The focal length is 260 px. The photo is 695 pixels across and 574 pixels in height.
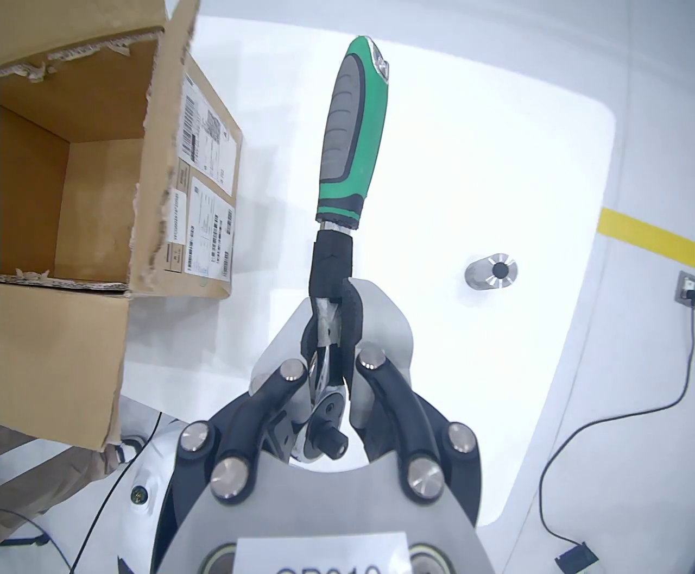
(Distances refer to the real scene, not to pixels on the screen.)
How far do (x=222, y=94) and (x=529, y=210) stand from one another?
1.517 ft

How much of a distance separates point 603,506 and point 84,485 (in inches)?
68.90

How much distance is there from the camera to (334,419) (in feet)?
0.398

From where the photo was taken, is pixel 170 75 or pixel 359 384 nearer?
pixel 359 384

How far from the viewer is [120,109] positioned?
1.024ft

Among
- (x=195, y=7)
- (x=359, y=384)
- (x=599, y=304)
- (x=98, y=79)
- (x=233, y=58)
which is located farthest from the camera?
(x=599, y=304)

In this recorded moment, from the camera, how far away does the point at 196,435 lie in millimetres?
67

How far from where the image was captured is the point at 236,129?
34.0 centimetres

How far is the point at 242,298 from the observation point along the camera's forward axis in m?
0.358

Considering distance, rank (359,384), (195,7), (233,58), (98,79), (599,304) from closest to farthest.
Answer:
(359,384), (195,7), (98,79), (233,58), (599,304)

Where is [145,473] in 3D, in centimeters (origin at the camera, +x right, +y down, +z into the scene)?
(-48.2, 46.2, 61.1)

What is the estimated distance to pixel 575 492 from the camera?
0.836 m

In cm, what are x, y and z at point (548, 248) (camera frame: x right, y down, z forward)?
(27.0, -4.6, 33.1)

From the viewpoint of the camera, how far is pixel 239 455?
0.060 metres

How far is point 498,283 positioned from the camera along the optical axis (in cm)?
29.1

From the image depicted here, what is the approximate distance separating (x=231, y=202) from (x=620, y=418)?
1356 millimetres

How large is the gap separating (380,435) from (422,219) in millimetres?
312

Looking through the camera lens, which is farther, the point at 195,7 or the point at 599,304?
the point at 599,304

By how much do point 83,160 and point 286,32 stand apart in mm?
361

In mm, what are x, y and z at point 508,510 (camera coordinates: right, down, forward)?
(580, 787, 861)

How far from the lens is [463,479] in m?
0.060

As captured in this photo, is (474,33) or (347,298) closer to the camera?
(347,298)

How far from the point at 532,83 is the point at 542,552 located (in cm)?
143.0
